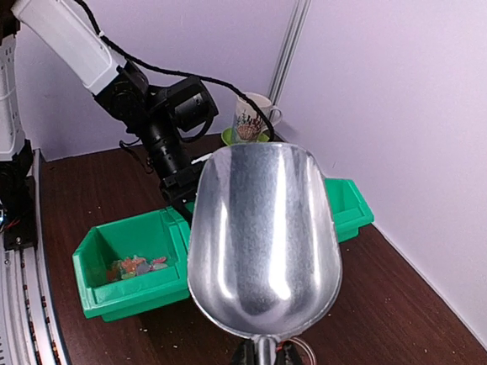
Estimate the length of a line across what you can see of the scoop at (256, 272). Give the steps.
Physical span ≈ 5.9 cm
Edges: (187, 272), (341, 272)
Span in pixels = 341 − 187 = 154 px
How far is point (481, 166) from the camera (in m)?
0.467
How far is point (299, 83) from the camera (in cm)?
83.4
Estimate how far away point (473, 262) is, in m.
0.509
